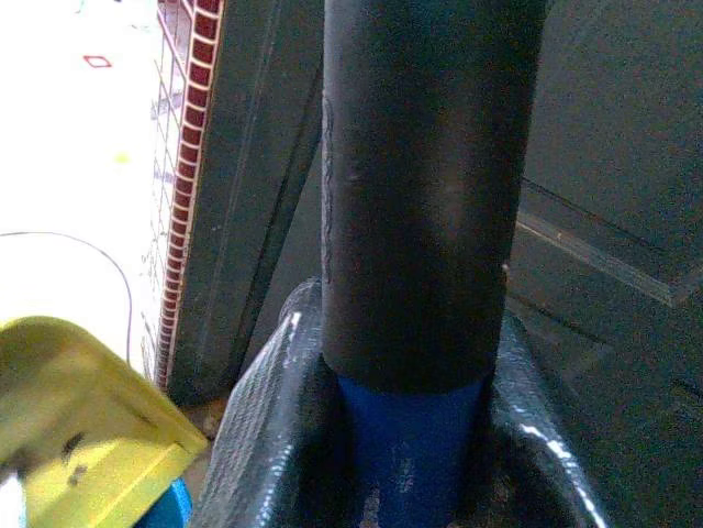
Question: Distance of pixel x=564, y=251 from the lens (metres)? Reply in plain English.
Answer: The z-distance from the camera to pixel x=564, y=251 is 0.418 m.

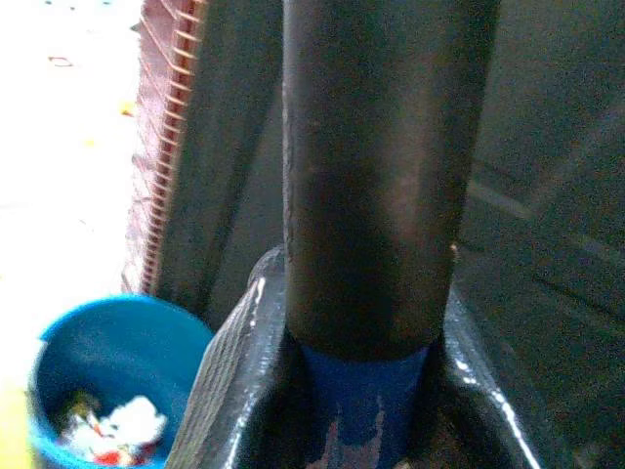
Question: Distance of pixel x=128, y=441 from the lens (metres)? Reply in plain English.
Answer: The z-distance from the camera to pixel x=128, y=441 is 0.687 m.

